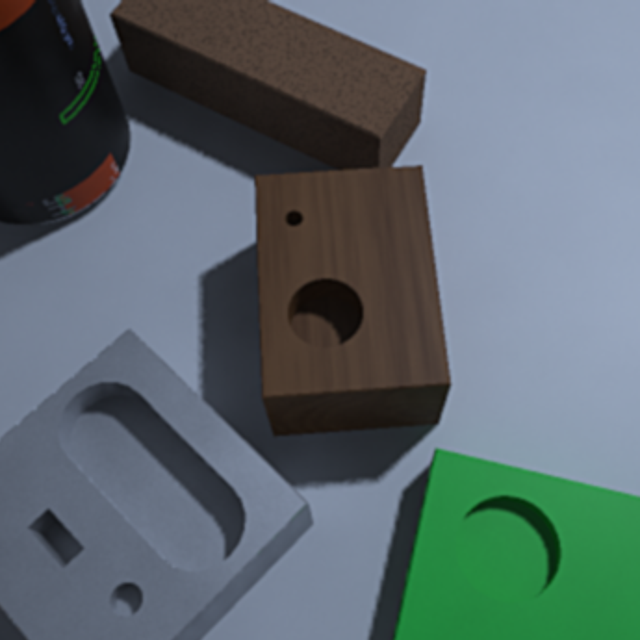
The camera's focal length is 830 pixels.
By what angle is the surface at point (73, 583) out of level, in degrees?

0°

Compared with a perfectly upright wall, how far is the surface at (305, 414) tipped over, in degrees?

0°

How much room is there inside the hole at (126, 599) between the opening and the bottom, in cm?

0.7 cm

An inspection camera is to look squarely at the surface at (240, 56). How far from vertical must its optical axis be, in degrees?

0°

